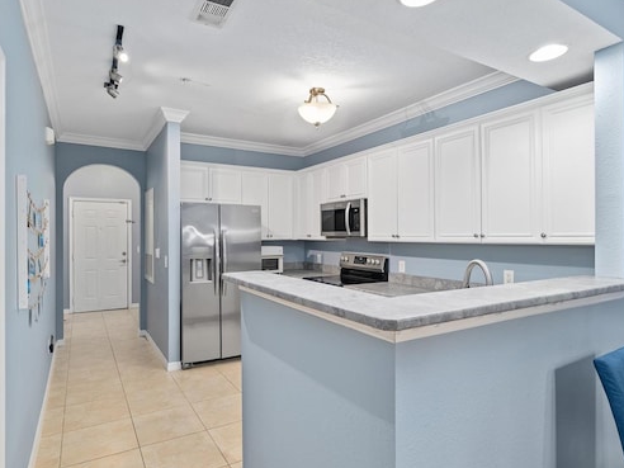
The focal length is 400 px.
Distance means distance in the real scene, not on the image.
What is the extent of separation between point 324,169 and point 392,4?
3092mm

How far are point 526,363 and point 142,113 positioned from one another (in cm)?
389

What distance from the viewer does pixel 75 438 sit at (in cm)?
265

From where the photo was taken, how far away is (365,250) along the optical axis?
15.0 ft

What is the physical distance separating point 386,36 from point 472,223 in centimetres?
150

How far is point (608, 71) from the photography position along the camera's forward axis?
2085 mm

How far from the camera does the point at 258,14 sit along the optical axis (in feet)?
7.23

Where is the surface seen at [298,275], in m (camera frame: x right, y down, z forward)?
(-0.18, 0.52, 4.92)

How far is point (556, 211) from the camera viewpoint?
257 centimetres

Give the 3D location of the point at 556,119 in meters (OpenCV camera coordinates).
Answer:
(1.49, -0.70, 2.55)

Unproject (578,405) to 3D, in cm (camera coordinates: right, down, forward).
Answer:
(111, 72, 175)

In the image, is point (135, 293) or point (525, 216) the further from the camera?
point (135, 293)

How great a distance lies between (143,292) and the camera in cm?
535

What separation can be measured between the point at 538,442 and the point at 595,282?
78cm

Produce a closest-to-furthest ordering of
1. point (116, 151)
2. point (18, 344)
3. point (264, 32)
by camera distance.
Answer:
point (18, 344)
point (264, 32)
point (116, 151)

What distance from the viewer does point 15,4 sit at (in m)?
1.80

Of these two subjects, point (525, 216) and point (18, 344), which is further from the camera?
point (525, 216)

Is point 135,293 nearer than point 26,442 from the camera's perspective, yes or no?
No

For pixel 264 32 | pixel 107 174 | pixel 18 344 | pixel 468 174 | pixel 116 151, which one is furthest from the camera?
pixel 107 174

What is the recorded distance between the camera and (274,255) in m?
5.00

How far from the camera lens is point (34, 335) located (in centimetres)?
247

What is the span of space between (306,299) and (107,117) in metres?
3.65

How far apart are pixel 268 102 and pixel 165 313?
2451 millimetres
